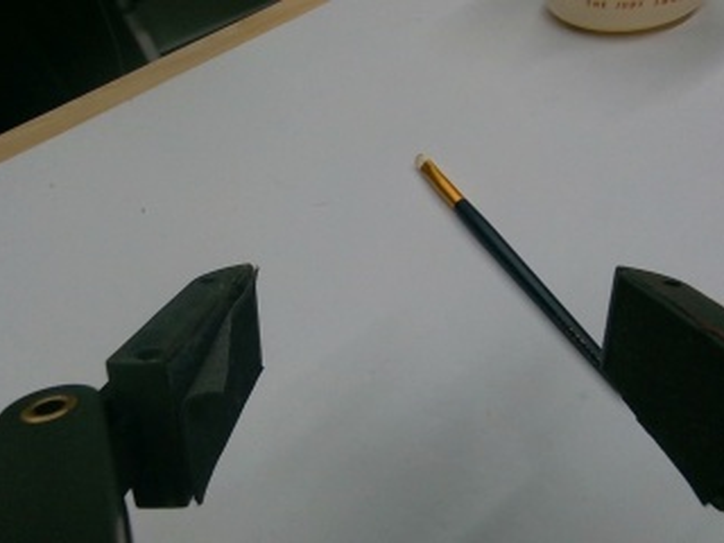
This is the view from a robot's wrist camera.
[request] What's the z-distance of the point at [417, 358] from the camera in cm?
[reply] 18.4 centimeters.
[request] What's the z-distance of the point at [693, 415] from the camera in cm?
[reply] 7.4 centimeters.
[request] What's the z-distance of the point at [114, 123] from the camera in cm?
[reply] 35.0 centimeters.
[request] What's the z-distance of the point at [263, 460] from the camera in cm?
[reply] 17.1 centimeters.
[request] What's the z-distance of the point at [521, 489] from the camera in cm?
[reply] 14.8 centimeters.
[request] What's the z-distance of the point at [102, 322] from the camera in cm?
[reply] 22.8 centimeters.
[request] Quick one: depth of the point at [19, 349] in cm?
[reply] 22.8 centimeters.
